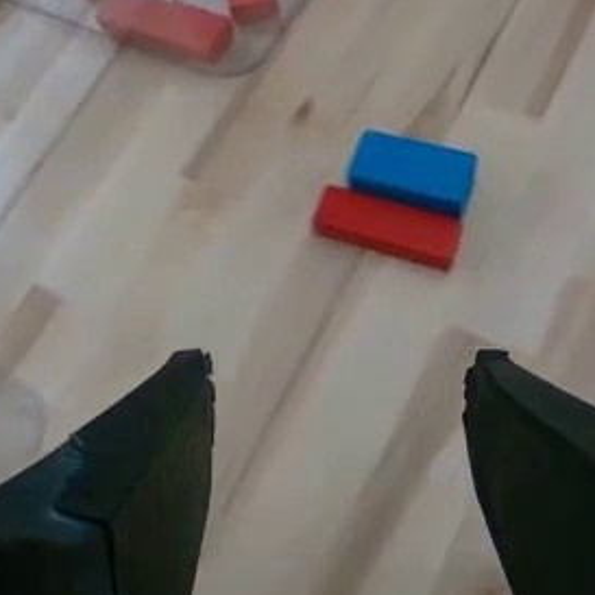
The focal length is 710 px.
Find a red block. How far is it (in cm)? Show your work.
Pixel: (408, 232)
Endpoints: (319, 208), (458, 246)
Span in the image = sqrt((458 - 319)**2 + (246 - 208)**2) = 144 px
True span ~ 7.4 cm
Distance = focal length * true span / span in the image = 710 * 7.4 / 144 = 36.5 cm
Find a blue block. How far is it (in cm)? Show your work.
Pixel: (404, 171)
Endpoints: (353, 157), (472, 187)
Span in the image = sqrt((472 - 353)**2 + (187 - 157)**2) = 123 px
True span ~ 6.2 cm
Distance = focal length * true span / span in the image = 710 * 6.2 / 123 = 35.8 cm
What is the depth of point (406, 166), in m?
0.36
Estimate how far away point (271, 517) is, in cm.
33.1
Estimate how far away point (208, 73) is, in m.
0.45
